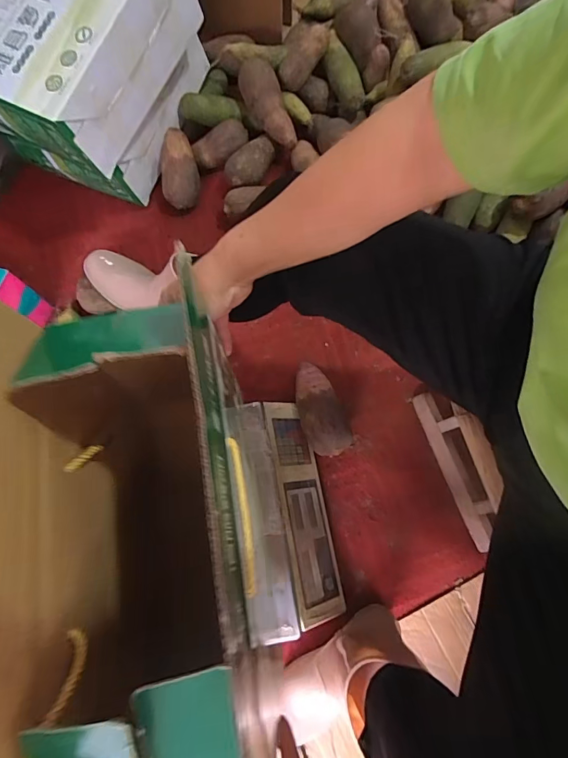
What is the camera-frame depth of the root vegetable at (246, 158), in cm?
84.4
